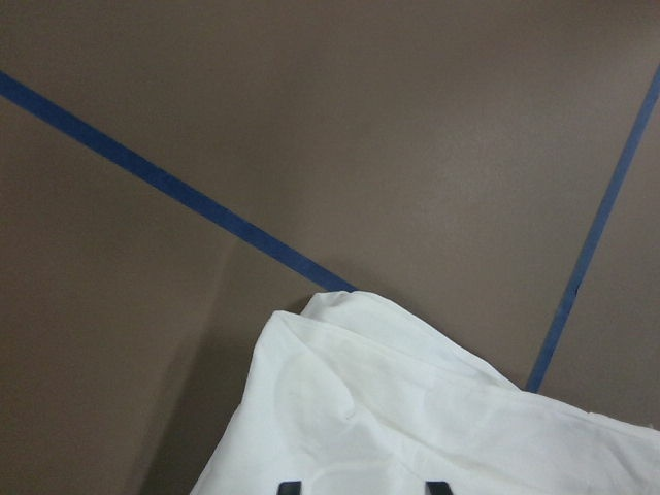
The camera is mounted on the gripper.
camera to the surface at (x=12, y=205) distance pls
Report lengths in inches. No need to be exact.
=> Somewhere near 9 in.
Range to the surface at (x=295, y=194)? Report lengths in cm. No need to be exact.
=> I'd say 27 cm.
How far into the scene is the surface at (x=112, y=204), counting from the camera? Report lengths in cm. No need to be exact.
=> Maybe 24 cm.
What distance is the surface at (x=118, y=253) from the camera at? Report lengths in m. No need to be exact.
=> Somewhere near 0.24 m.
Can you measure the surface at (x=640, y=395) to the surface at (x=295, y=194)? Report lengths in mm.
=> Estimated: 272 mm.
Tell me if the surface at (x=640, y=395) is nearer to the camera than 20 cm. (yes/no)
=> no
